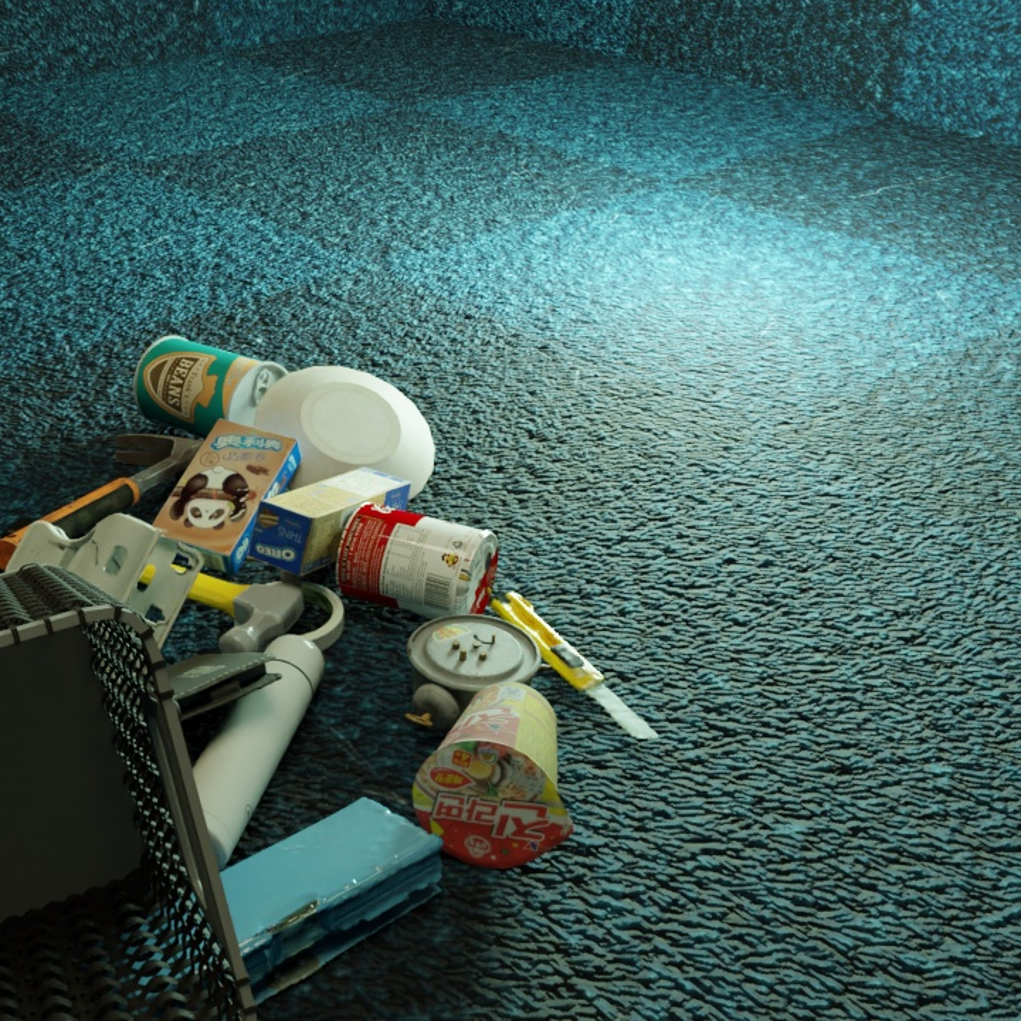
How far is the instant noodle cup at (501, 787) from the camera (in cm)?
91.2
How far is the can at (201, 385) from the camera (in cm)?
138.5
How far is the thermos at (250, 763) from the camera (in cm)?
95.4
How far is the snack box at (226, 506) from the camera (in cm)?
122.9
